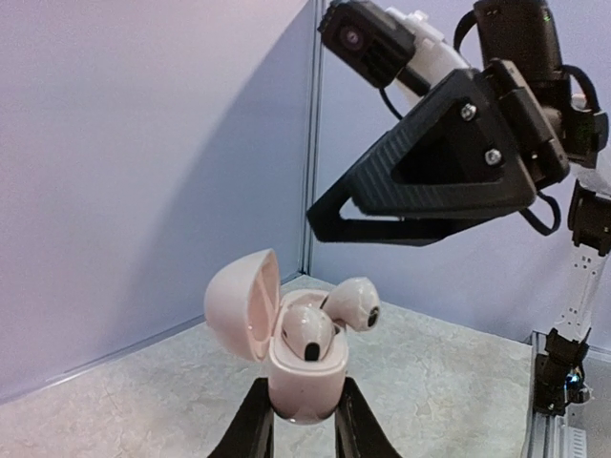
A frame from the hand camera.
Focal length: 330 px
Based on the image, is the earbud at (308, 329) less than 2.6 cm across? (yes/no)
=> yes
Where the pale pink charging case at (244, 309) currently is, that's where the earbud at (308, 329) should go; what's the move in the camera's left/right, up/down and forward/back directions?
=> left 1.5 cm, up 0.6 cm, back 0.4 cm
